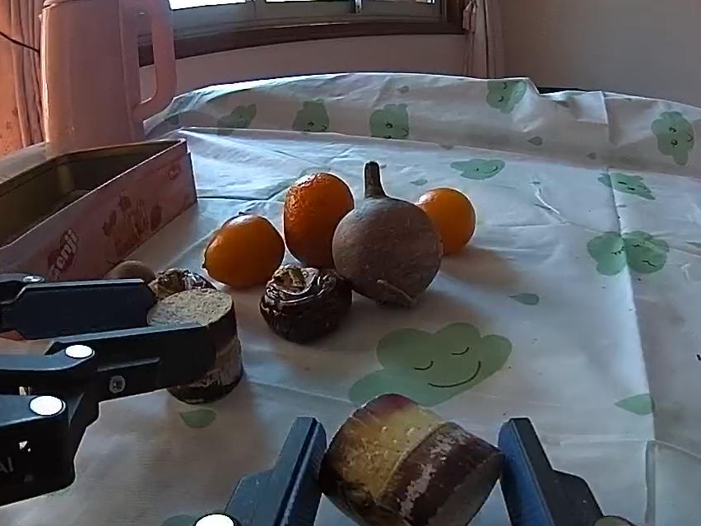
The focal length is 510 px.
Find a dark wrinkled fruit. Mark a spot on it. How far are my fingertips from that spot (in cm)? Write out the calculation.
Where the fingertips would meet: at (411, 439), depth ≈ 12.9 cm
Dark wrinkled fruit: at (304, 303), depth ≈ 19.2 cm
Forward = object depth − fingertip depth = 19.2 − 12.9 = 6.3 cm
Right of the fingertips ≈ -4.1 cm
Down from the fingertips ≈ -3.5 cm
Straight-line distance = √(forward² + right² + down²) = √(6.3² + (-4.1)² + (-3.5)²) = 8.3 cm
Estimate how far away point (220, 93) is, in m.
0.562
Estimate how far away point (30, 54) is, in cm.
78.8
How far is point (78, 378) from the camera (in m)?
0.098
